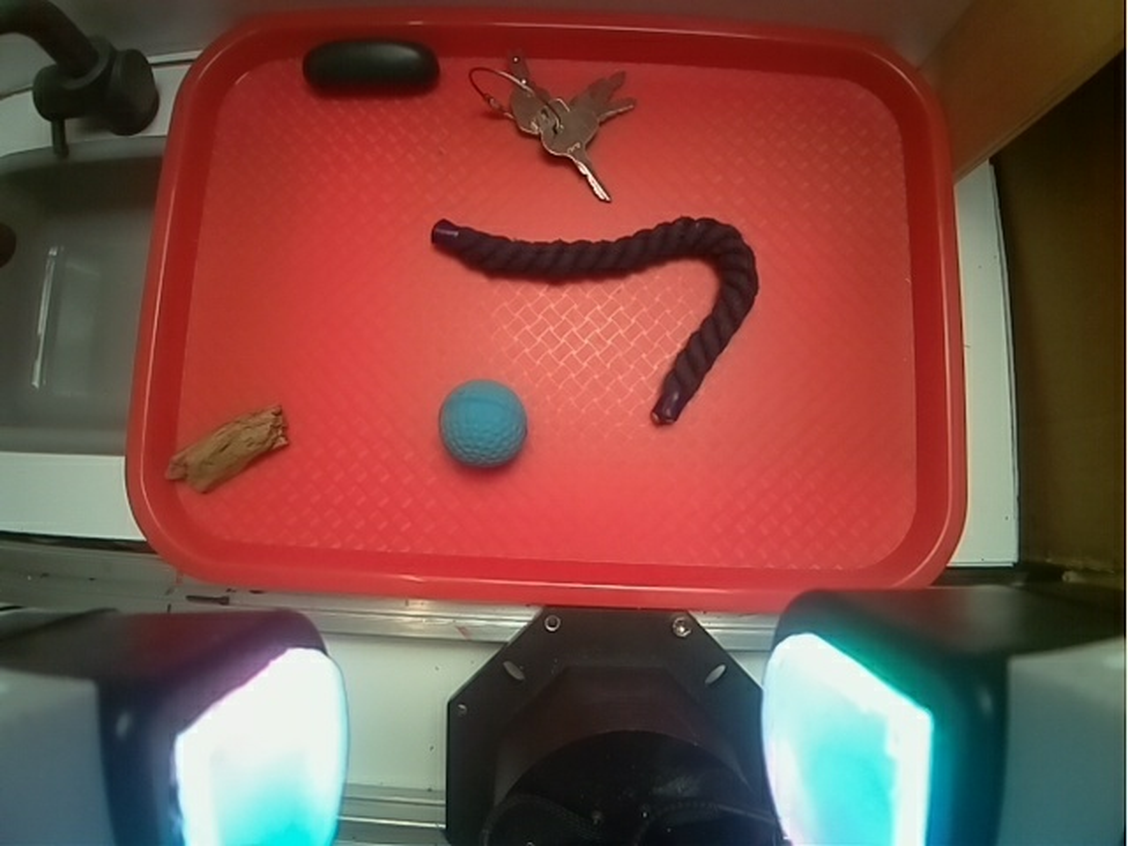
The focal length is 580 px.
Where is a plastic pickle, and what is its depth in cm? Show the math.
Position in the image: (369, 67)
Opposite edges: (371, 39), (371, 94)
Span in pixels = 94 - 39 = 55 px
Real span ≈ 2.9 cm
Distance = focal length · real span / span in pixels = 580 · 2.9 / 55 = 30.6 cm
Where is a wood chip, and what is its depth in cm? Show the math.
Position in the image: (228, 450)
Opposite edges: (175, 481), (285, 418)
Span in pixels = √((285 - 175)² + (481 - 418)²) = 127 px
Real span ≈ 6.8 cm
Distance = focal length · real span / span in pixels = 580 · 6.8 / 127 = 31.1 cm
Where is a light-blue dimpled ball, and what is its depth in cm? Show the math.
Position in the image: (482, 425)
Opposite edges: (439, 424), (527, 424)
Span in pixels = 527 - 439 = 88 px
Real span ≈ 4.3 cm
Distance = focal length · real span / span in pixels = 580 · 4.3 / 88 = 28.3 cm
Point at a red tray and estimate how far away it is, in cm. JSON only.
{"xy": [883, 353], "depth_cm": 30.2}
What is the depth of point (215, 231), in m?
0.313
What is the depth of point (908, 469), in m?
0.296
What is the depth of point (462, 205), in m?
0.312
